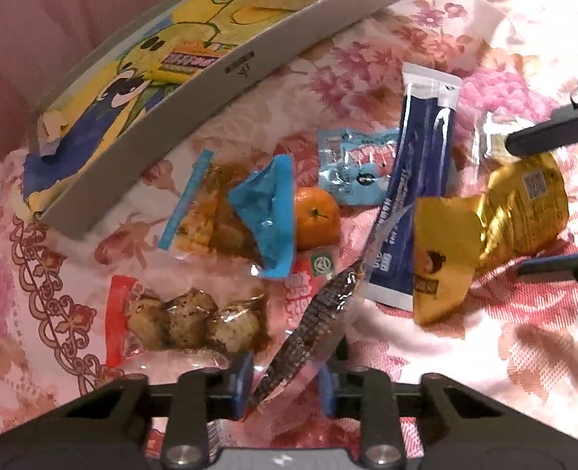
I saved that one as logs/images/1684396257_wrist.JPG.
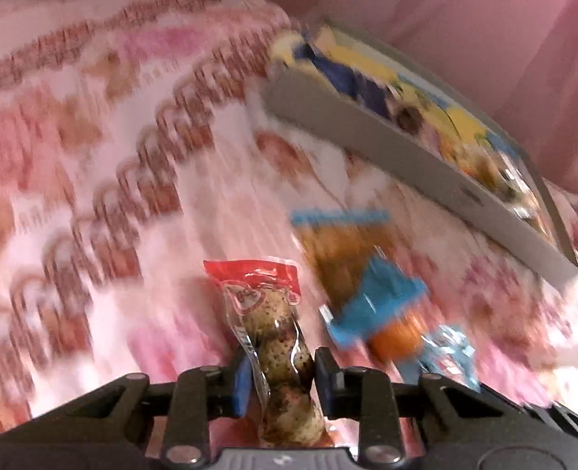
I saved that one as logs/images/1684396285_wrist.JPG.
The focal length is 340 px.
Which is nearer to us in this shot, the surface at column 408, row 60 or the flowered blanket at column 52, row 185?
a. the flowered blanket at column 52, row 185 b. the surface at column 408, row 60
a.
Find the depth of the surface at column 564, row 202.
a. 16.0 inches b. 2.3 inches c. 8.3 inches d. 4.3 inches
a.
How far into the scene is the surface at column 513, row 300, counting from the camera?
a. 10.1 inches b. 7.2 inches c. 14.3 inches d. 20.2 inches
a.
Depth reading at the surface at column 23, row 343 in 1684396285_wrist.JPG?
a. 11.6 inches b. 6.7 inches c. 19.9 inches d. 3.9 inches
d.
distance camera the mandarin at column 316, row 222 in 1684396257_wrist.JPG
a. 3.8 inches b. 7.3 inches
b.
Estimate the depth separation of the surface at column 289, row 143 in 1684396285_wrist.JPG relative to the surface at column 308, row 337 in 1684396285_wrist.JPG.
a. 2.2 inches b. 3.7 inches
a.
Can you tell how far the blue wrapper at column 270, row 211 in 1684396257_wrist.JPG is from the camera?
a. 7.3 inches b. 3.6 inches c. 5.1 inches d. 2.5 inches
a.
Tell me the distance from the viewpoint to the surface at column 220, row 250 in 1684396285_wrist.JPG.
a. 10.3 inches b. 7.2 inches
b.
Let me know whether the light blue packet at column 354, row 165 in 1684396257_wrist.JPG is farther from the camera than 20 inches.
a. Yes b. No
b.
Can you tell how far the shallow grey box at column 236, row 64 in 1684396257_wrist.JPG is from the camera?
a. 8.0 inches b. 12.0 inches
a.
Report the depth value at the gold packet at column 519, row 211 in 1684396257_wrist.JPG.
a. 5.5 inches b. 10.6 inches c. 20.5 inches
a.
